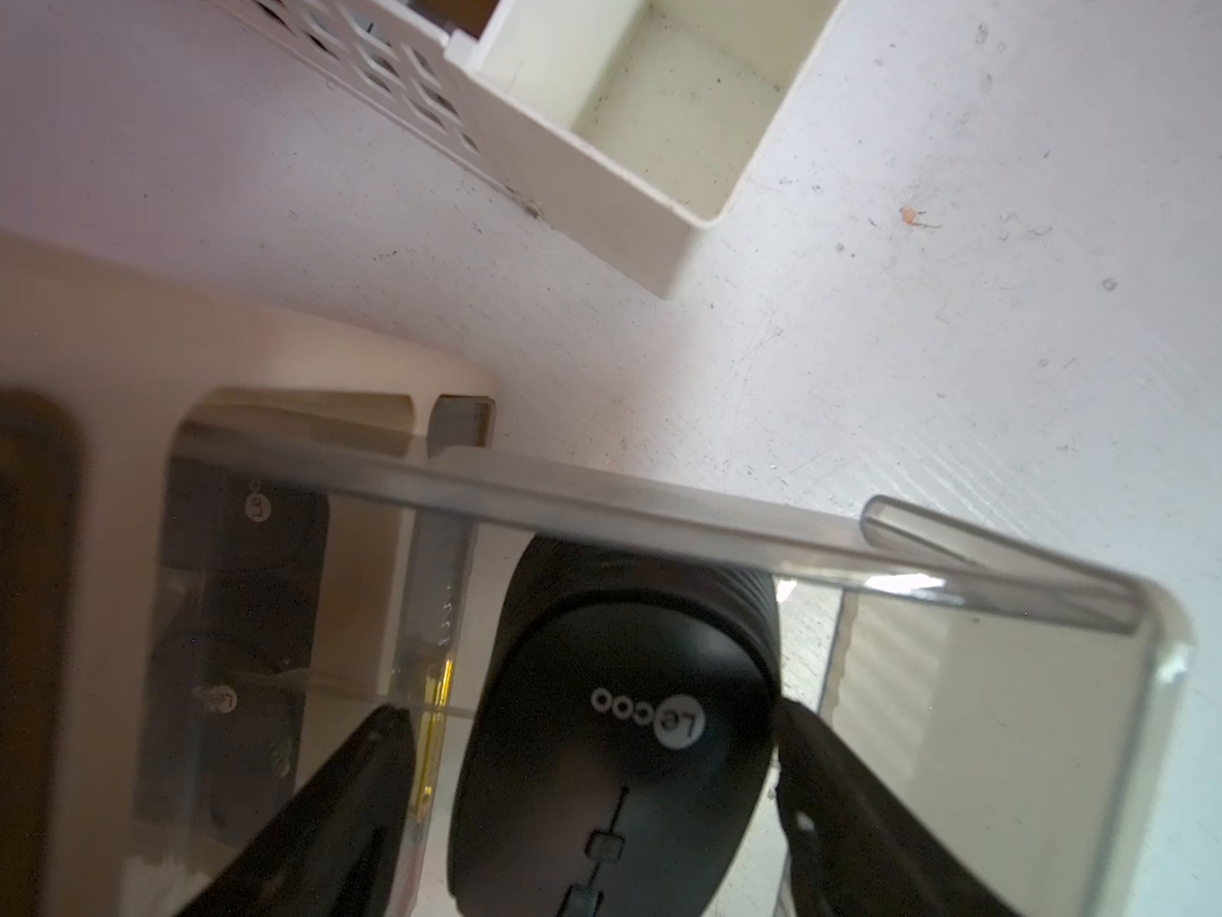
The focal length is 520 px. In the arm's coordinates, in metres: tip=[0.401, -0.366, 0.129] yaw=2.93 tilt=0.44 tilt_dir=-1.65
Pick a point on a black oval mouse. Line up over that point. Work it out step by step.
Black oval mouse: pixel (614, 760)
Going straight down, the gripper lands at: (586, 737)
Offset right in the image ≈ 0.005 m
Offset up in the image ≈ -0.001 m
Image right, in the arm's axes = (cos(yaw), sin(yaw)) = (cos(2.93), sin(2.93)) = (-0.978, 0.210)
Image up, in the arm's axes = (-sin(yaw), cos(yaw)) = (-0.210, -0.978)
Move = offset right · image right + offset up · image up = 0.005 · (-0.978, 0.210) + (-0.001) · (-0.210, -0.978) = (-0.005, 0.002) m
New position = tip + move = (0.401, -0.366) + (-0.005, 0.002) = (0.396, -0.364) m
Distance to move = √((-0.005)² + 0.002²) = 0.005 m
Lined up before moving (within 0.02 m)? 0.005 < 0.02, so yes
